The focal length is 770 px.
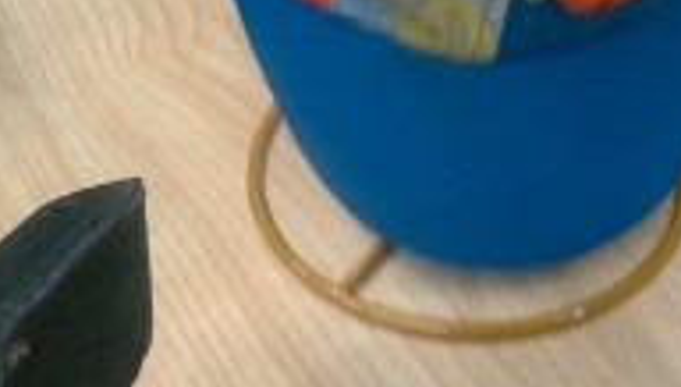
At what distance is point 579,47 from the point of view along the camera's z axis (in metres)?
0.18

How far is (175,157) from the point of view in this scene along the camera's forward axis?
0.30m

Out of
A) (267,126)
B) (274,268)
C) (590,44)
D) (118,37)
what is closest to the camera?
(590,44)

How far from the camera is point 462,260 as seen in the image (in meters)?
0.23

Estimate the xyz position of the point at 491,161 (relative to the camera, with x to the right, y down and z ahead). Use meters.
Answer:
(0.040, -0.009, 0.205)

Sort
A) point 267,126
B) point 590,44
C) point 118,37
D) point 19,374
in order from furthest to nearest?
point 118,37
point 267,126
point 590,44
point 19,374

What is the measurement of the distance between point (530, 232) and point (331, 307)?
67 mm

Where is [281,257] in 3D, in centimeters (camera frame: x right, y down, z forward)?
(-1.9, 2.1, 25.9)

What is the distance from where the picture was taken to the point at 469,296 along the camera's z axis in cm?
24.2

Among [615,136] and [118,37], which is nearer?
[615,136]

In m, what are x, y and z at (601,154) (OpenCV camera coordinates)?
(0.071, -0.011, 0.208)

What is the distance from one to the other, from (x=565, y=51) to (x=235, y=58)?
190 millimetres

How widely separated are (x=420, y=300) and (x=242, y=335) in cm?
5.6

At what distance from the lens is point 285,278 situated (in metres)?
0.26

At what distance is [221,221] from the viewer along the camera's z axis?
275mm

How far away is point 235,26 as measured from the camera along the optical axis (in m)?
0.36

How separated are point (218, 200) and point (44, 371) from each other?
0.21 metres

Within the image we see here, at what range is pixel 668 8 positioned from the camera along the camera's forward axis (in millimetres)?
186

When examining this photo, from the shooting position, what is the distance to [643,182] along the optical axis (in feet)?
0.73

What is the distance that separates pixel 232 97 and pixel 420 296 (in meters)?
0.13

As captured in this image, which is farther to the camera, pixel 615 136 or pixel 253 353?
pixel 253 353

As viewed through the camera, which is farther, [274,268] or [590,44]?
[274,268]

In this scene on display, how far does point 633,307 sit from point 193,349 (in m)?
0.14
